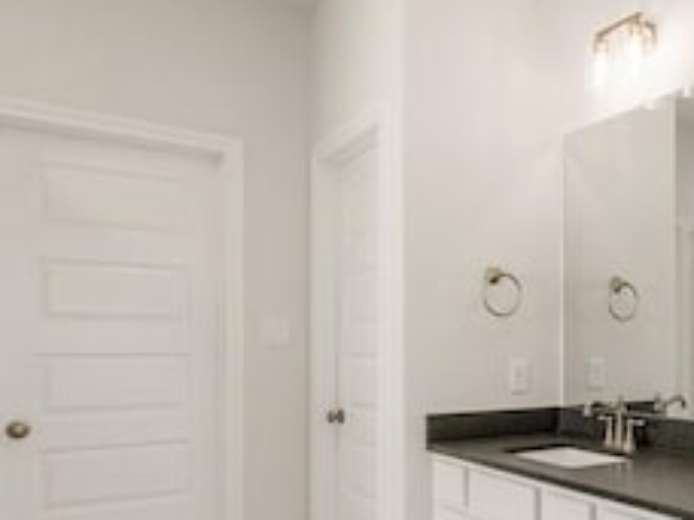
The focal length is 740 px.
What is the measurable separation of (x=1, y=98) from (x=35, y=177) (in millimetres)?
276

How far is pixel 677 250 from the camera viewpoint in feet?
7.22

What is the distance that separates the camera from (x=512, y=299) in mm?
2690

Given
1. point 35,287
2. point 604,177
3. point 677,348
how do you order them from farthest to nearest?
point 35,287
point 604,177
point 677,348

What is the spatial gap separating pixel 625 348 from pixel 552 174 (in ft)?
2.51

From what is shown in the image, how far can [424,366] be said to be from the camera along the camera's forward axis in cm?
255

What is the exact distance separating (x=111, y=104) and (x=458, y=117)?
4.57 ft

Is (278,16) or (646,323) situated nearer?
(646,323)

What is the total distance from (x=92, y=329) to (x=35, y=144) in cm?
70

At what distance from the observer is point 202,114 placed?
347 cm

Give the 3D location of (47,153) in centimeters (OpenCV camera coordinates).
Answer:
(-100, -35, 331)

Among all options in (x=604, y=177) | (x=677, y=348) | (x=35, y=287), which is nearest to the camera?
(x=677, y=348)

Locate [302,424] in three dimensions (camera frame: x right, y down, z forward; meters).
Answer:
(-0.15, 0.74, 3.42)

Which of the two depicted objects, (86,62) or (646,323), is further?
(86,62)

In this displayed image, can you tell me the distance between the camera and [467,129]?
8.83ft

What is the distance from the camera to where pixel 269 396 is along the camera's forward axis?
3.39 metres

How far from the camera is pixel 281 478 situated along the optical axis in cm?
336

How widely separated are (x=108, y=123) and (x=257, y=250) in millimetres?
687

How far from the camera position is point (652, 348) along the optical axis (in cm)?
228

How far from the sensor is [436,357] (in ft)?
8.42

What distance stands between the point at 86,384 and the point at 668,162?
2.32m

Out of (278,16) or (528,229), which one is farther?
(278,16)

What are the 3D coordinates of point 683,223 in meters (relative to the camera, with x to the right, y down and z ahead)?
(1.07, -0.13, 2.20)
